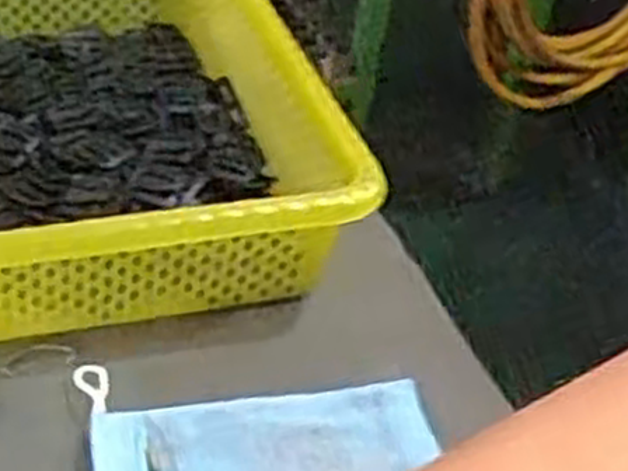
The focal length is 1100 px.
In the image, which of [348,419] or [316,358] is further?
[316,358]

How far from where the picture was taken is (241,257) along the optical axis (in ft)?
1.93

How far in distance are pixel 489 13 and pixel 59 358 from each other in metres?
1.07

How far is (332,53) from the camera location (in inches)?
61.78

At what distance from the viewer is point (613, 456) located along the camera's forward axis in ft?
0.98

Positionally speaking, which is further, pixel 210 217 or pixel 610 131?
pixel 610 131

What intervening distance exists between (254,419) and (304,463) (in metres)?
0.04

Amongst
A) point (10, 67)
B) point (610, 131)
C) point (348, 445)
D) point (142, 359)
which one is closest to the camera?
point (348, 445)

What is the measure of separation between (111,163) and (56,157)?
0.114 feet

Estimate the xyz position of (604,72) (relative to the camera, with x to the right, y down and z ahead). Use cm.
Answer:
(41.0, -23.2, 163.2)

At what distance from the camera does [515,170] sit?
1.79m

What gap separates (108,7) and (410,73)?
864mm

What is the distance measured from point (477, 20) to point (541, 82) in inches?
6.37

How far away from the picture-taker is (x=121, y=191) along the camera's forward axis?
2.169 feet

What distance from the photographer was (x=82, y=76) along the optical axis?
0.74 metres

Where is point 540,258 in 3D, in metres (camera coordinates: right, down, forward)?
(0.378, 0.039, 1.918)

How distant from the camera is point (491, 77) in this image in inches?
62.56

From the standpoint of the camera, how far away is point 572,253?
1911 millimetres

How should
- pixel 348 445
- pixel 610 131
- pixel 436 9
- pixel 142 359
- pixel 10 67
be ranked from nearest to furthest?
pixel 348 445, pixel 142 359, pixel 10 67, pixel 436 9, pixel 610 131

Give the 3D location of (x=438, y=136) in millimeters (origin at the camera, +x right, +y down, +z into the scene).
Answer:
(187, -151, 1723)

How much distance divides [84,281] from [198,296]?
0.233ft

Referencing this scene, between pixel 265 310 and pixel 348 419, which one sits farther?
pixel 265 310

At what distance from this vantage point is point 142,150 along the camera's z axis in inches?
27.15
